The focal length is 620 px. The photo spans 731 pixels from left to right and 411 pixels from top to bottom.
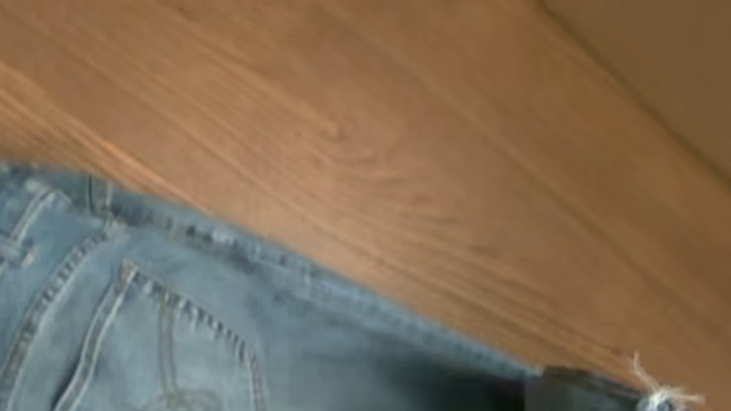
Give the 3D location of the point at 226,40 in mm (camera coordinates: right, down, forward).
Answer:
(-111, -130, 483)

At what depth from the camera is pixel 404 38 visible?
565 mm

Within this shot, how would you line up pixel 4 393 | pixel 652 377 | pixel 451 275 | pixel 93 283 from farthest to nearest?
pixel 652 377
pixel 451 275
pixel 93 283
pixel 4 393

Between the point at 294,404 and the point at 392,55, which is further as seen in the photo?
the point at 392,55

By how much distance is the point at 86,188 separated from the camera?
0.408 meters

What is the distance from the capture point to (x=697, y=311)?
695 millimetres

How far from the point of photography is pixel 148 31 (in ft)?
1.488

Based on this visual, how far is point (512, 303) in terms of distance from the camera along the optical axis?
57.6 centimetres

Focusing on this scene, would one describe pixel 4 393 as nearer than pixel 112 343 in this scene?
Yes

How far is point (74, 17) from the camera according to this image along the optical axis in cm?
42.9

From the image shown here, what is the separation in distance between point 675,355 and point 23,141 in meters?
0.647

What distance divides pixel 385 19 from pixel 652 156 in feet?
1.120

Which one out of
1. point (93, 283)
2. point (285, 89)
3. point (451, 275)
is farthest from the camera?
point (451, 275)

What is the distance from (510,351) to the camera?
0.567 metres

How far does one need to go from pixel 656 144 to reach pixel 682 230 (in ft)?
0.319

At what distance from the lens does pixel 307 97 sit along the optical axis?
0.509 metres

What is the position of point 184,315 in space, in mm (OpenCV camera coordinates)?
(-129, 78, 424)

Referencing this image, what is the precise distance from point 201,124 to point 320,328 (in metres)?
0.184

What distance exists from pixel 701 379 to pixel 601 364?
0.147 meters

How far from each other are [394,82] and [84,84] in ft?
0.852

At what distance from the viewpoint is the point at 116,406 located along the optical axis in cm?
38.1

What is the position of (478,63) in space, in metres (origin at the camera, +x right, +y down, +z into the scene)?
(0.104, -0.134, 0.601)

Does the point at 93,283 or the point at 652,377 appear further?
the point at 652,377
